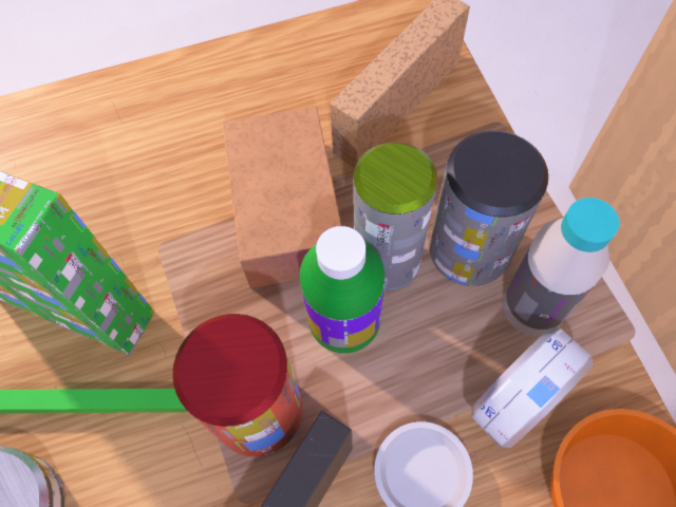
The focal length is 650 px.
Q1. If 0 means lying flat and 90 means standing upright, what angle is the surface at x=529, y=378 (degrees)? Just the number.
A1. 15

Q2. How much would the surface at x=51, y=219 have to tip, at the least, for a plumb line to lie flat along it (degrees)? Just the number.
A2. 0

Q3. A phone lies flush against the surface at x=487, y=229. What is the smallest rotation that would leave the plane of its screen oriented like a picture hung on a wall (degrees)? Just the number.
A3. 0

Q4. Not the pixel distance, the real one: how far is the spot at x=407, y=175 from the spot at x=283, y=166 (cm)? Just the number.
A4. 14

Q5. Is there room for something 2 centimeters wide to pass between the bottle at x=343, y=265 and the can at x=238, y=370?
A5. yes

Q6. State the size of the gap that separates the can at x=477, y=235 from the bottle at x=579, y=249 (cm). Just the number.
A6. 1

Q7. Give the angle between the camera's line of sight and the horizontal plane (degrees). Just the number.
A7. 64

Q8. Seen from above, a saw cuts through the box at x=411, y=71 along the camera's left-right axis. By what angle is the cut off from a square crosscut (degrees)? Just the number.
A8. 43

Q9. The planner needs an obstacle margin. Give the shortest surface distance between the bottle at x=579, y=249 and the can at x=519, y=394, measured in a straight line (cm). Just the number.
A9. 1

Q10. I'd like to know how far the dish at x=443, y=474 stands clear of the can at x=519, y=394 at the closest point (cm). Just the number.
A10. 2

